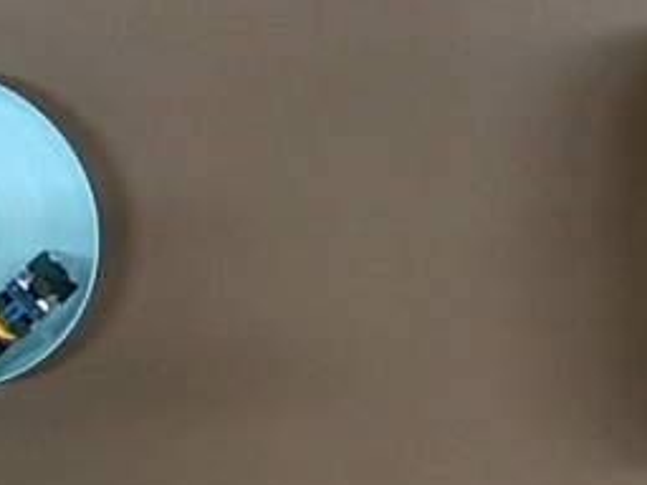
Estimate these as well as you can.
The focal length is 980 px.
Input: From where this photo was taken, how far away is the spot at [640, 114]? I need it in centimeters. Roughly is fine. Just the number.
Output: 53
Input: the depth at the spot at [415, 223]? I need it in centimeters. Roughly is fine. Just the number.
Output: 55
Input: what depth is the spot at [448, 54] at
I need it in centimeters. Roughly is fine. Just the number.
Output: 53
Input: From the spot at [463, 324], how far is the spot at [319, 175]? I need it in centimeters. Roughly is fine. Just the number.
Output: 12
Input: I need the actual distance from the spot at [415, 223] to the spot at [264, 16], not the on-screen one. I need it in centimeters. Roughly is fine. Just the number.
Output: 14
Input: Along the viewing direction, how far away is the spot at [264, 16]? I need it in centimeters. Roughly is fine. Just the number.
Output: 54
Input: Is the spot at [198, 77] in excess of 36 centimeters from the lens?
Output: yes
Input: So is the spot at [319, 175] further from the camera than 26 centimeters, would you say?
Output: yes
